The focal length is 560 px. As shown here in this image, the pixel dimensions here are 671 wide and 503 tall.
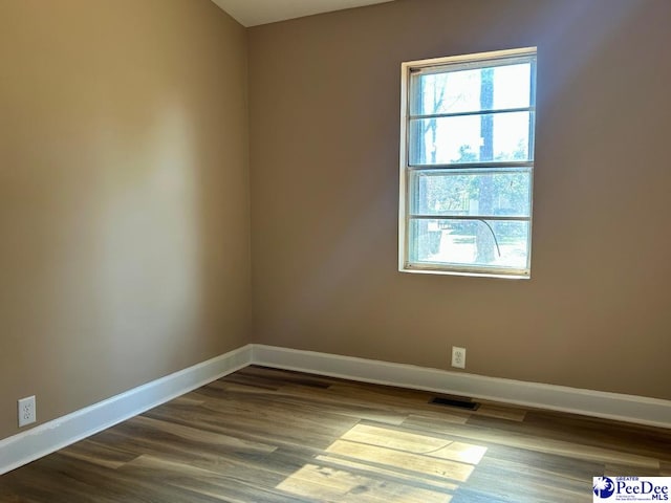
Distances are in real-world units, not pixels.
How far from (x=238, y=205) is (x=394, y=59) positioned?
4.80 ft

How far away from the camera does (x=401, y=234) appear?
3578 millimetres

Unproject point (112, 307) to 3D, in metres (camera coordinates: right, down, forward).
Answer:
(-1.20, 0.30, 3.03)

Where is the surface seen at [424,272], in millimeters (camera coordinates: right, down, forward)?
(559, 136, 3535)

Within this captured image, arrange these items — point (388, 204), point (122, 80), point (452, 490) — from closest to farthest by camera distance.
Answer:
point (452, 490) → point (122, 80) → point (388, 204)

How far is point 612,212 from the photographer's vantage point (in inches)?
119

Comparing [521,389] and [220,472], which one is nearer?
[220,472]

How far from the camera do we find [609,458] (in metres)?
2.57

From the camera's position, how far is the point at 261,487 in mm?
2338

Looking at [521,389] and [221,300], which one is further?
[221,300]

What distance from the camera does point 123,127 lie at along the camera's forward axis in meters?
3.04

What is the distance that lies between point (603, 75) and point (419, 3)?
1.16 metres

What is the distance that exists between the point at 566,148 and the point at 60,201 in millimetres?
2656

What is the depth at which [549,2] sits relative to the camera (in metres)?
3.08

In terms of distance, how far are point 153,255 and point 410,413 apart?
174 cm

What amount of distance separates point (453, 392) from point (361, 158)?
5.23ft

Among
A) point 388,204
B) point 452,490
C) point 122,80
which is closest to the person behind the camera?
point 452,490

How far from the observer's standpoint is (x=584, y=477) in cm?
239

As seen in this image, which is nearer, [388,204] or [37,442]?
[37,442]

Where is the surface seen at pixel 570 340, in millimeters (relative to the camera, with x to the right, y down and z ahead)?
(1328, 500, 3164)

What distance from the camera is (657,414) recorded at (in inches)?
117

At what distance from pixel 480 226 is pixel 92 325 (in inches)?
89.0

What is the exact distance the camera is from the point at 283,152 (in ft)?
12.9
